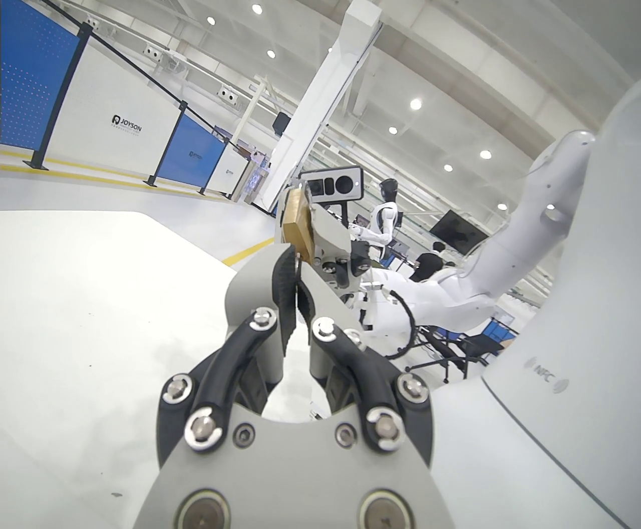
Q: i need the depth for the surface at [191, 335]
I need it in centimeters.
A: 37.6 centimeters.
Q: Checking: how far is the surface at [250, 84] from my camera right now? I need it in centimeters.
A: 630.4 centimeters.
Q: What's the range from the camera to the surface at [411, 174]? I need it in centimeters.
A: 668.1 centimeters.
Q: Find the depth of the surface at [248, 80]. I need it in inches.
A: 248.7 inches.
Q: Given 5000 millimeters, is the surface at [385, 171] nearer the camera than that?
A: No.
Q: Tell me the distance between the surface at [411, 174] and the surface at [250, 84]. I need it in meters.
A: 5.088 meters.
